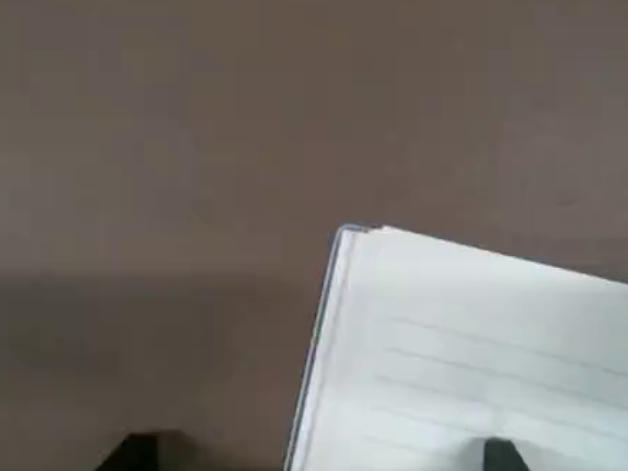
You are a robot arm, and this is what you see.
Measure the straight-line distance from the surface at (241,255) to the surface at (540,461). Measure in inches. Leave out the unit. 3.7
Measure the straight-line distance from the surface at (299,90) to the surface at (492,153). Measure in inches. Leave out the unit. 2.1
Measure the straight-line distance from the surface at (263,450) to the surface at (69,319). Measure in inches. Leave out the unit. 2.5
